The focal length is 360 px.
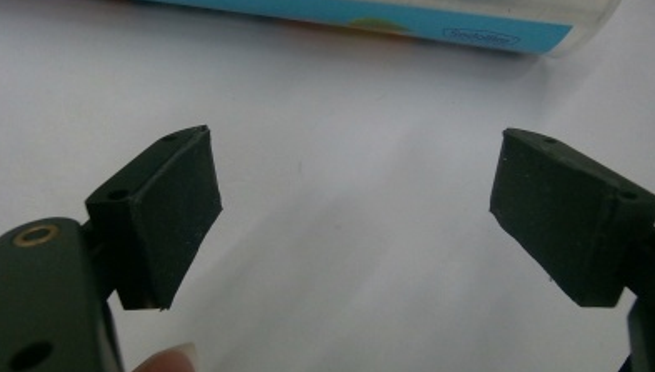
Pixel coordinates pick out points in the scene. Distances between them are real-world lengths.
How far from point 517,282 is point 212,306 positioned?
0.108m

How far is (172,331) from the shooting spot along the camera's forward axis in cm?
12.0

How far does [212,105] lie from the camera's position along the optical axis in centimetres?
15.2

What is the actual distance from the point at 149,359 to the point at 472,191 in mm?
129

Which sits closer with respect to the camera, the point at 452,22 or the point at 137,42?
the point at 452,22

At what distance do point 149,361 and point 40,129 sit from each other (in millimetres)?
101

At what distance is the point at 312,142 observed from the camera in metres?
0.148

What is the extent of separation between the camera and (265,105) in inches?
6.04

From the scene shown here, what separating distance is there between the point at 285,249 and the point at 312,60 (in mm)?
86

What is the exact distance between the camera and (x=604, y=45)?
0.571 ft

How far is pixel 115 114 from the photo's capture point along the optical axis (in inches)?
5.85

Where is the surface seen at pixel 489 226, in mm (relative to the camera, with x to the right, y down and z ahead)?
(62, 15, 138)

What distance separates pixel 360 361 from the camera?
0.389 feet

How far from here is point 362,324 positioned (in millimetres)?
123

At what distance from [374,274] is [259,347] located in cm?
4.6

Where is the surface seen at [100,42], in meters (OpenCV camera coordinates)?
(-0.101, -0.064, 0.162)

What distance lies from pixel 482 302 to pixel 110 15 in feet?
0.657

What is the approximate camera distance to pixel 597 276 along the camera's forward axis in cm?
7.2

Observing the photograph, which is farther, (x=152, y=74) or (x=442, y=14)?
(x=152, y=74)

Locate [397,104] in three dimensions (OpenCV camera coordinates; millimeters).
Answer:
(31, -36, 156)

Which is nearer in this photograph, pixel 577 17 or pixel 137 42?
pixel 577 17
